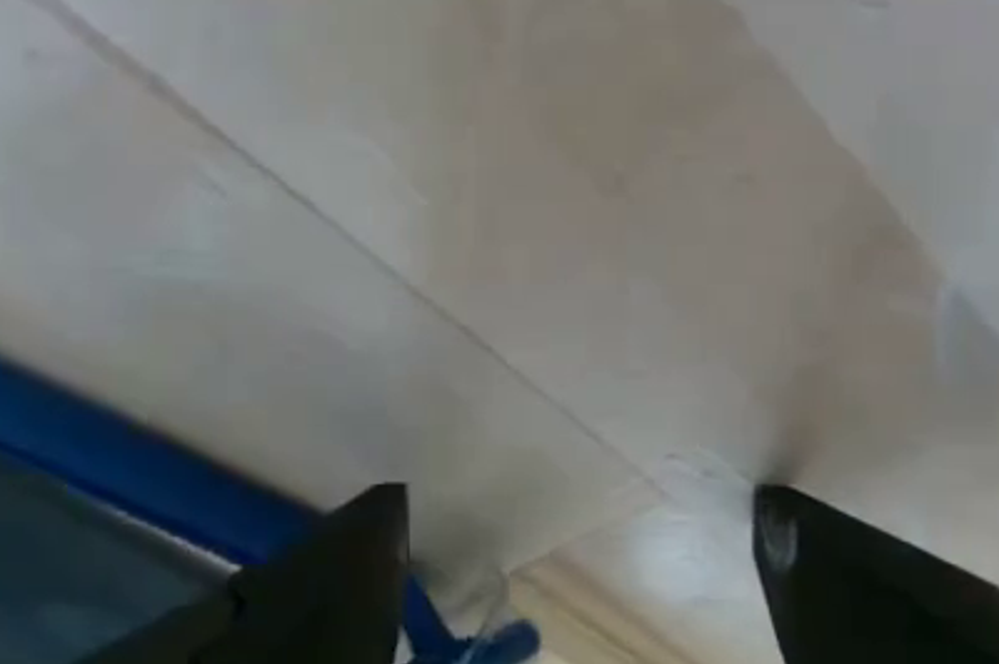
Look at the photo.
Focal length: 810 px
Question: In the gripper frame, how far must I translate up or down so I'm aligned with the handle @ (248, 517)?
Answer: Down 0.5 centimeters

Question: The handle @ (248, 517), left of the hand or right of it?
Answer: Left

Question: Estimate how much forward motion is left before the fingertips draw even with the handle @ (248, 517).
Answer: 0.8 centimeters

